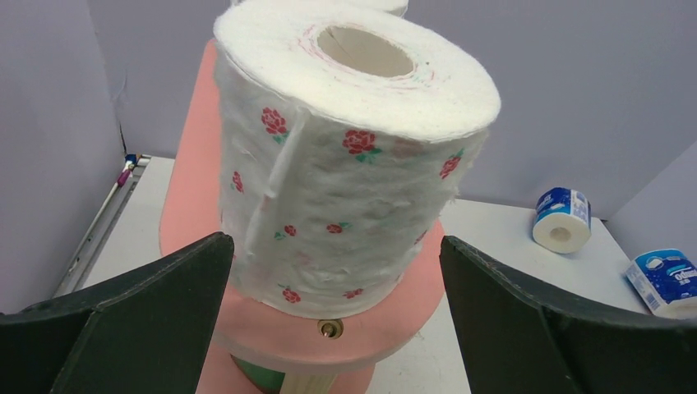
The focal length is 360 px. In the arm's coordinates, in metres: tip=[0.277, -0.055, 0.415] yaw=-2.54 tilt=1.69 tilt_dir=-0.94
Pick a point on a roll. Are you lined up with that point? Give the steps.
Roll: at (359, 115)
Spot straight below the gripper: (334, 241)
Offset right in the image ≈ -0.006 m (as if seen from straight overhead; perspective puts the point's pixel right of the landing spot)
Offset up in the image ≈ -0.008 m (as if seen from straight overhead; perspective puts the point's pixel above the landing spot)
Image right, in the arm's axes = (cos(yaw), sin(yaw)) = (cos(-2.54), sin(-2.54)) = (-0.824, -0.566)
Image up, in the arm's axes = (-sin(yaw), cos(yaw)) = (0.566, -0.824)
Move = offset right × image right + offset up × image up = -0.006 × (-0.824, -0.566) + (-0.008) × (0.566, -0.824) = (0.000, 0.010) m
Target = tip + move = (0.277, -0.055) + (0.000, 0.010) = (0.277, -0.045) m
Length of the move = √(0.000² + 0.010²) = 0.010 m
Lined up (within 0.02 m)? 0.010 < 0.02, so yes
